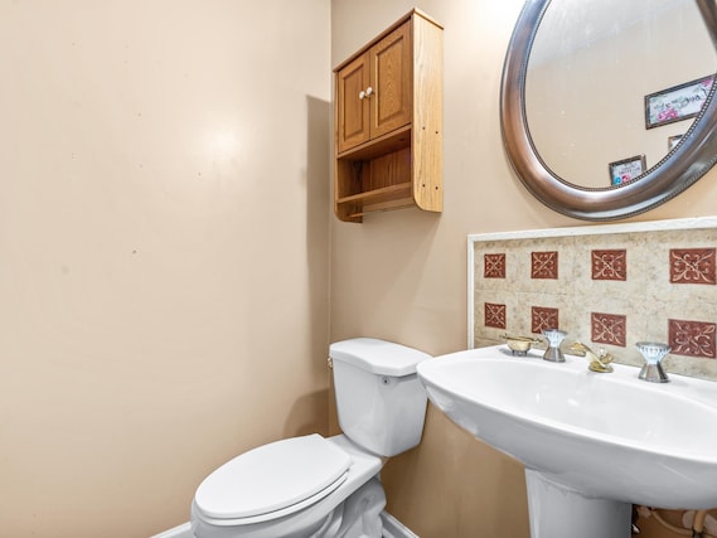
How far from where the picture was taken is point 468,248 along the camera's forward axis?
1149mm

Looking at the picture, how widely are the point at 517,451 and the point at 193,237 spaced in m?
1.31

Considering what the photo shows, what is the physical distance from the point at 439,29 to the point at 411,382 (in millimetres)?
1209

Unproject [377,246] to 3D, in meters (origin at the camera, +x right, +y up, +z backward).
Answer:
(0.08, 0.10, -1.52)

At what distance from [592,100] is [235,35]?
4.55 feet

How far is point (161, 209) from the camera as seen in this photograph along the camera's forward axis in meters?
1.38

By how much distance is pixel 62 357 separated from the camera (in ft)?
4.02

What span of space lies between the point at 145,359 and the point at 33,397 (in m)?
0.31

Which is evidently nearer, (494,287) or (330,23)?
(494,287)

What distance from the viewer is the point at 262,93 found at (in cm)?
159

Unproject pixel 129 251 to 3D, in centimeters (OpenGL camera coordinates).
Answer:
(-81, 6, -132)

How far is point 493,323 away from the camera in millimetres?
1090

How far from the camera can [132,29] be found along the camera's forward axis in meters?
1.33

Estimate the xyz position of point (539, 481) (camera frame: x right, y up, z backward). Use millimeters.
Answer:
(375, -438, -731)

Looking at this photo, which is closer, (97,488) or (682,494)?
(682,494)

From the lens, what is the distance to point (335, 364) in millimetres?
1379

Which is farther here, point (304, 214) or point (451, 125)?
point (304, 214)

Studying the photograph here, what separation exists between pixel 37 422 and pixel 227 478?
65 centimetres

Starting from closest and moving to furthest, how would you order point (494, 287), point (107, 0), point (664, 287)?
point (664, 287) < point (494, 287) < point (107, 0)

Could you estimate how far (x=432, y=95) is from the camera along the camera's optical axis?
47.8 inches

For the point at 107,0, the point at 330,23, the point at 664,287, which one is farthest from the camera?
the point at 330,23

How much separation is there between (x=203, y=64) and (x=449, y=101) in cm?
98

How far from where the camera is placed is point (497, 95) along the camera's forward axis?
108 centimetres
